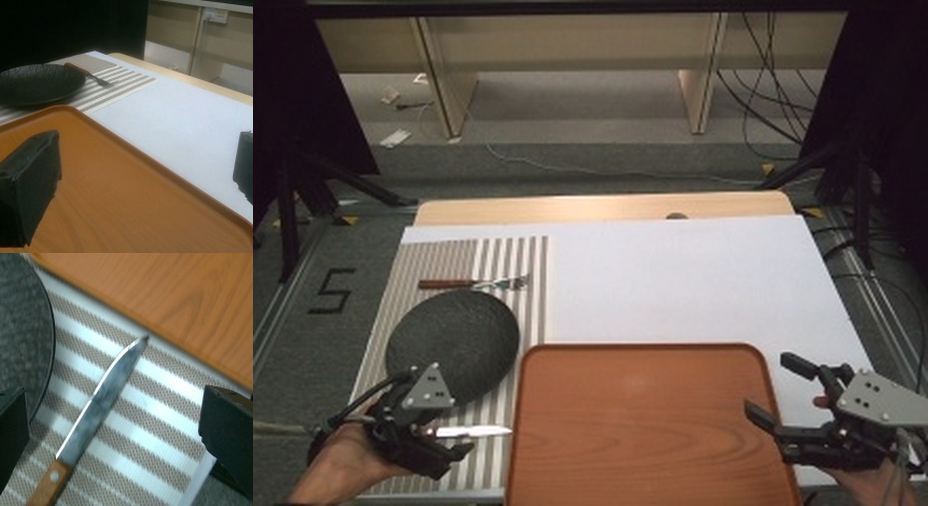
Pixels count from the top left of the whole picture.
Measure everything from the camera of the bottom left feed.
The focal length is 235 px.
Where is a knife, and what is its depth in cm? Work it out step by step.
Location: (96, 415)
Endpoints: (77, 419), (97, 430)
Apparent size = sqrt((97 - 77)**2 + (430 - 419)**2) = 23 px
Real size ~ 1.6 cm
Depth = focal length * real size / apparent size = 235 * 1.6 / 23 = 16.3 cm
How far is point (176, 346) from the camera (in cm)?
17.1
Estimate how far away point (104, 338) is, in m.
0.182
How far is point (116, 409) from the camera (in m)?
0.170
